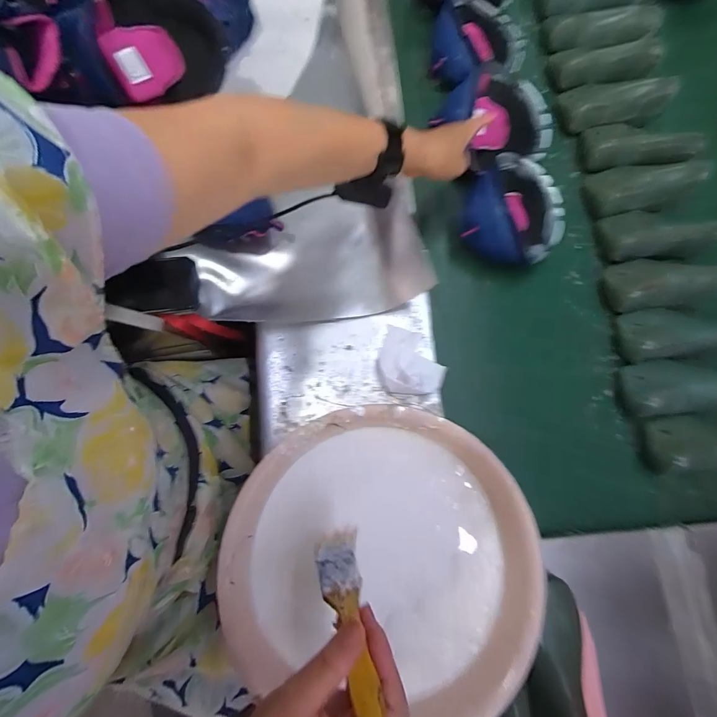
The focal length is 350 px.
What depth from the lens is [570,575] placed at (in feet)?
1.51

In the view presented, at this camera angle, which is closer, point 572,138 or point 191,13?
point 191,13

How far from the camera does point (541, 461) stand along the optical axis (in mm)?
503

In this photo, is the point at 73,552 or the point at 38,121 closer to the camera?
the point at 38,121

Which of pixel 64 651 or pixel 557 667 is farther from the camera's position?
pixel 557 667

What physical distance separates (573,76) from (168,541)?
0.94 meters

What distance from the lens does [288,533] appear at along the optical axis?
1.494 ft

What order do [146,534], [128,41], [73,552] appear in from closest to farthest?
[73,552] < [146,534] < [128,41]

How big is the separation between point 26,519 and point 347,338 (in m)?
0.39

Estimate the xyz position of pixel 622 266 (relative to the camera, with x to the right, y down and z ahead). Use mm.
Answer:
(430, -150, 577)

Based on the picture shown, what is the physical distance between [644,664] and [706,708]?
74 mm

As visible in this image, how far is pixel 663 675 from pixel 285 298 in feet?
2.24

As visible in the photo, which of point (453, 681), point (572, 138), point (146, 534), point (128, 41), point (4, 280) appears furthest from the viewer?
point (572, 138)

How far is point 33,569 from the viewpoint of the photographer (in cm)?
19.1

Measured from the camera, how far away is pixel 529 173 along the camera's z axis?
0.58 m

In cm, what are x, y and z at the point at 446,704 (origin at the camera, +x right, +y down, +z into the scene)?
(8.2, 32.5, 33.2)

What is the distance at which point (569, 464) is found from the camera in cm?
50.2

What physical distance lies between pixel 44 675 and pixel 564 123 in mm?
928

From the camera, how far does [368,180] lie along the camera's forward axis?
410 mm

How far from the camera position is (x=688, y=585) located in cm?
46.2

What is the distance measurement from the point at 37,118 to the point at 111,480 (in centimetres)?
21.4

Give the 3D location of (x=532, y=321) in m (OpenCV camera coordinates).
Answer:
(0.283, -0.060, 0.576)

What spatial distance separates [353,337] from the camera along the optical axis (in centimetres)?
52.2
